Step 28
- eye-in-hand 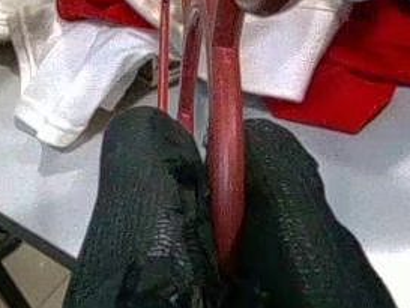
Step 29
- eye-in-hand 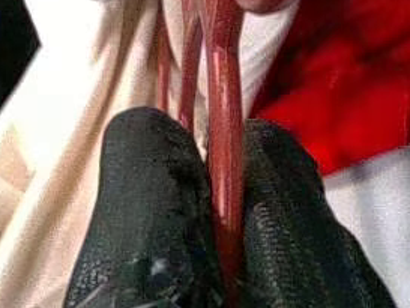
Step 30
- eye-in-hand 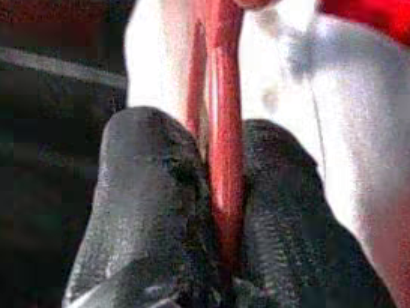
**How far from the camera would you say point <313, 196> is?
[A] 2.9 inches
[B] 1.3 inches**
[A] 2.9 inches

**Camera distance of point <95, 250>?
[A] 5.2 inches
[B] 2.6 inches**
[B] 2.6 inches

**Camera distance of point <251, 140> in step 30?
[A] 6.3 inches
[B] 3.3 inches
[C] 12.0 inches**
[B] 3.3 inches

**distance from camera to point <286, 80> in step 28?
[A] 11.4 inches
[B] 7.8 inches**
[A] 11.4 inches

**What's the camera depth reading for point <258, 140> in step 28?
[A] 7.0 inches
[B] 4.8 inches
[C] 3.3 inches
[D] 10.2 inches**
[C] 3.3 inches

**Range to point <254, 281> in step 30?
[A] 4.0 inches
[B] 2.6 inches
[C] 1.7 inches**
[B] 2.6 inches

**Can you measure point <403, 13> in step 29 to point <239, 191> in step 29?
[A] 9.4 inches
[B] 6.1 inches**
[B] 6.1 inches

